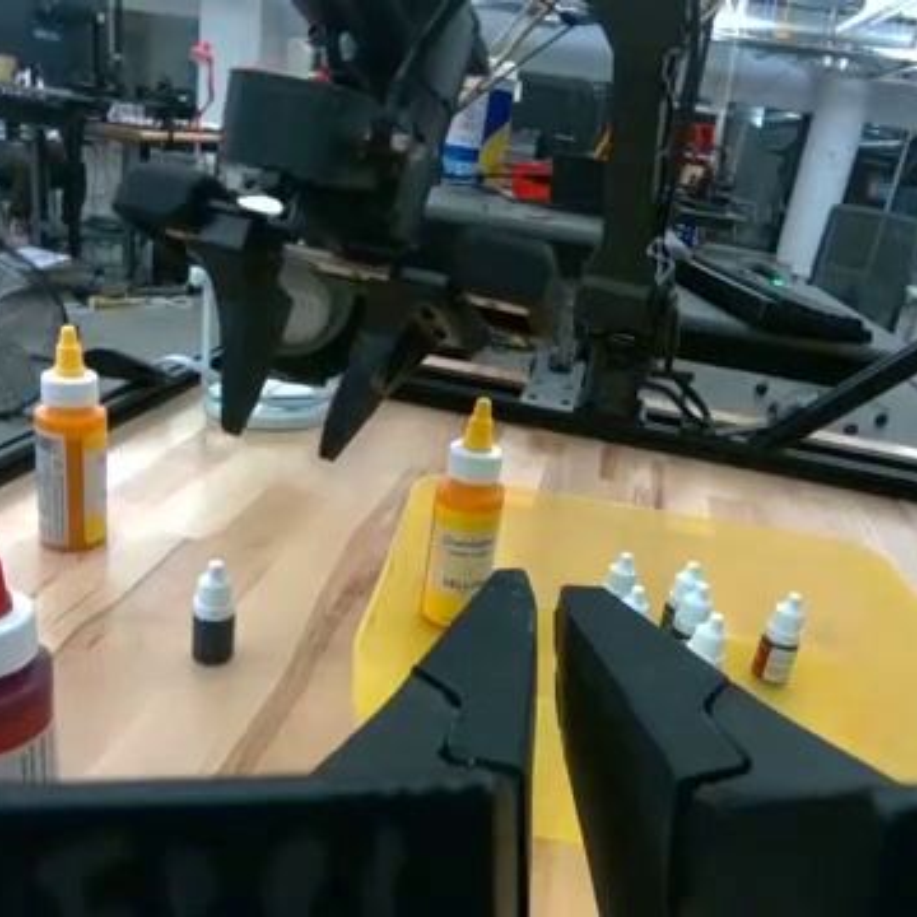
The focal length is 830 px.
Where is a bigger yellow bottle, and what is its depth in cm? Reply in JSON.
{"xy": [467, 505], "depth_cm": 41.2}
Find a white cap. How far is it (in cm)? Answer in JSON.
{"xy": [212, 594], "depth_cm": 38.4}
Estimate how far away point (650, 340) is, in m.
0.76
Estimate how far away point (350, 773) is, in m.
0.06
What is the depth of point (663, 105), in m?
0.62
